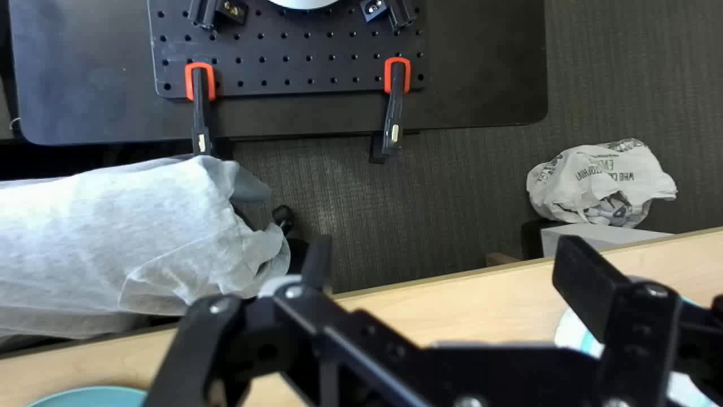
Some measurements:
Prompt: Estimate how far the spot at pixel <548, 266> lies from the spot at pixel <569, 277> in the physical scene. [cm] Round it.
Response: 39 centimetres

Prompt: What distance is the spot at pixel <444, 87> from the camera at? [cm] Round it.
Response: 50 centimetres

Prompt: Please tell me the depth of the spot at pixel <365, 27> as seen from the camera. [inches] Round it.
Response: 19 inches

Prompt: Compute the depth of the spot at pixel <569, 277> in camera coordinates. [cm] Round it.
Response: 15 centimetres

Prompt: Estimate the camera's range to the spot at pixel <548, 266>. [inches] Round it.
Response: 20 inches

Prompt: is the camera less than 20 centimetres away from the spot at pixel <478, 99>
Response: no

